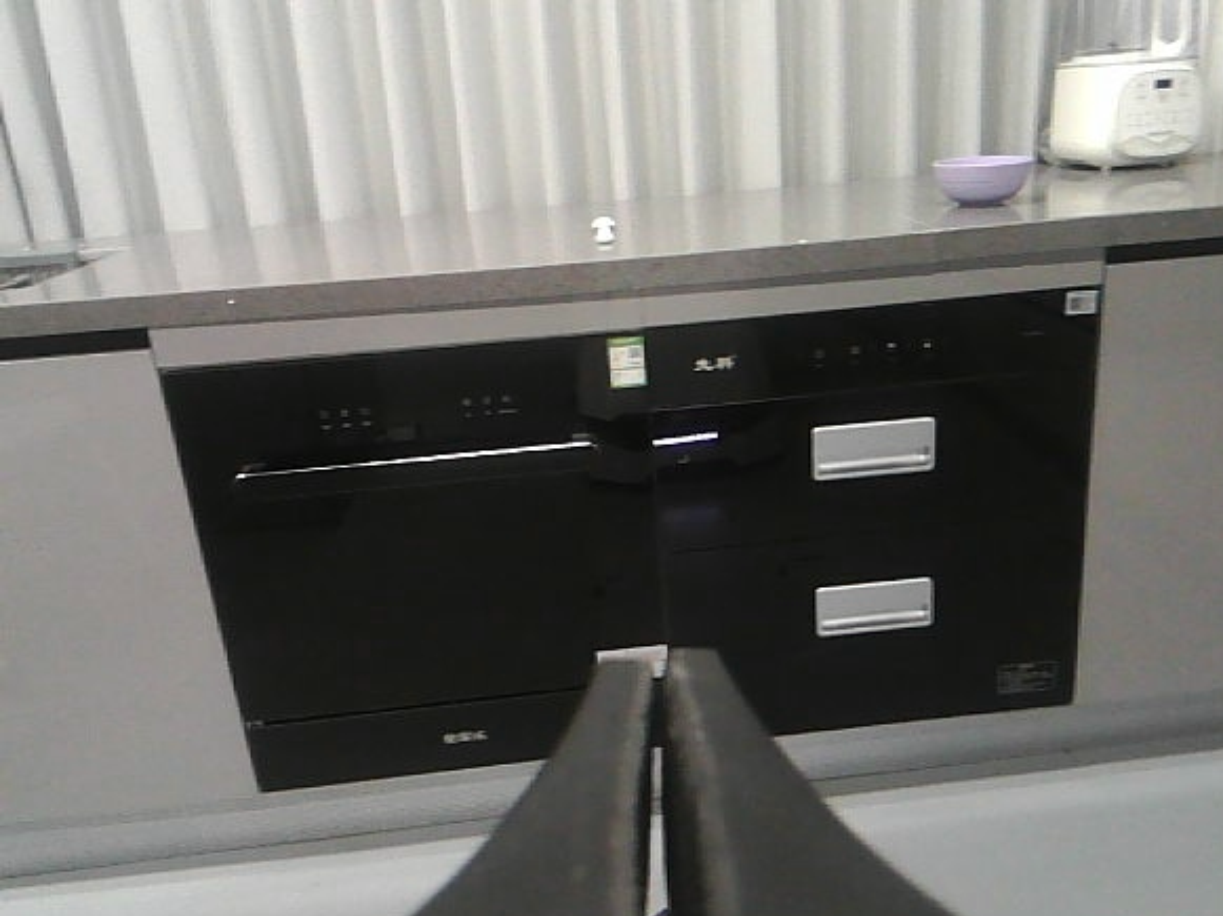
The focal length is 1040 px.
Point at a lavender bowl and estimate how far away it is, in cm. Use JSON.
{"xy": [984, 177], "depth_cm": 139.0}
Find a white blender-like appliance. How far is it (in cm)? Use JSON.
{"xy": [1127, 87], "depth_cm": 164.6}
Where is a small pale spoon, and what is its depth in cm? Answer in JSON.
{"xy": [605, 224], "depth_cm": 146.9}
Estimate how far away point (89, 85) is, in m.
1.72
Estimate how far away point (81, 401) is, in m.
1.25
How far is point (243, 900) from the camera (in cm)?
144.0
